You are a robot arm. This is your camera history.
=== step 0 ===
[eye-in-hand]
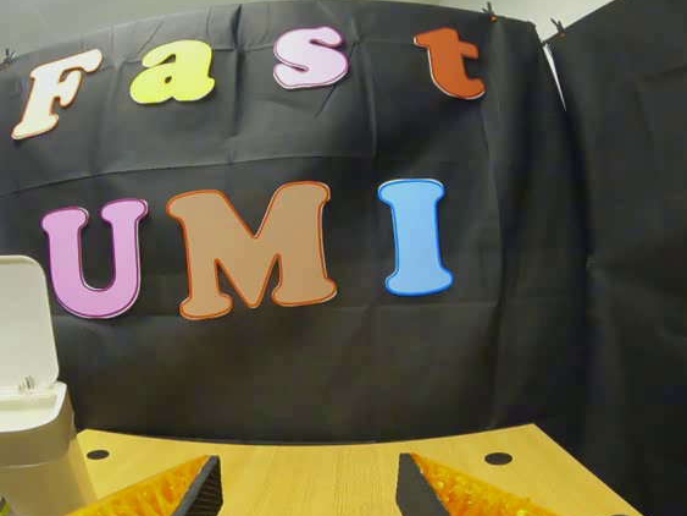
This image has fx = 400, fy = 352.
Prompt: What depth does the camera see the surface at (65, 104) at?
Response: 0.859 m, roughly.

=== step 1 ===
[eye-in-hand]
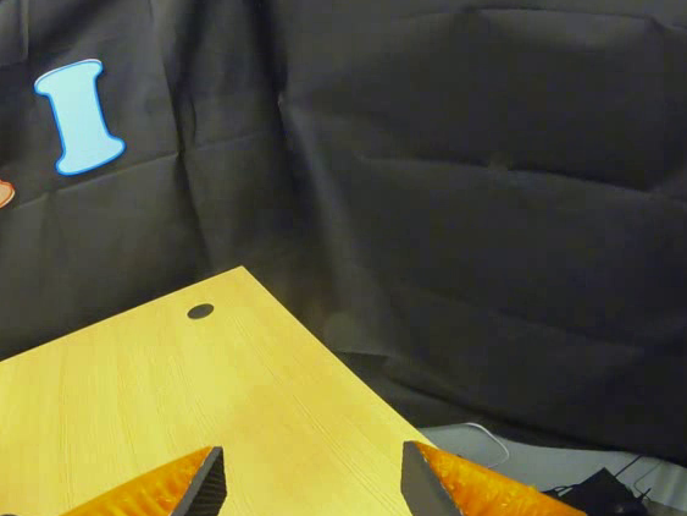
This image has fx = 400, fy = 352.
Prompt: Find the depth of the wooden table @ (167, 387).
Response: I'd estimate 0.554 m.

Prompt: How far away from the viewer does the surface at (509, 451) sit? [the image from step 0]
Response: Its depth is about 0.727 m.

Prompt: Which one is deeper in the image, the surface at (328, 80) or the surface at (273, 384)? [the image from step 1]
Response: The surface at (328, 80).

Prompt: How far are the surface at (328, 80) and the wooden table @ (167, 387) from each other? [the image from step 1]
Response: 0.827 m

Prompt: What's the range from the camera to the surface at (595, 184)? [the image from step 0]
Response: Roughly 1.004 m.

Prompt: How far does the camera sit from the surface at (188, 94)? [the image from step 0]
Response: Roughly 0.918 m.

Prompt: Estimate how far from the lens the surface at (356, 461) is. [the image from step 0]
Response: Around 0.743 m.

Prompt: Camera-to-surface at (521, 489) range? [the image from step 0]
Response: That's 0.552 m.

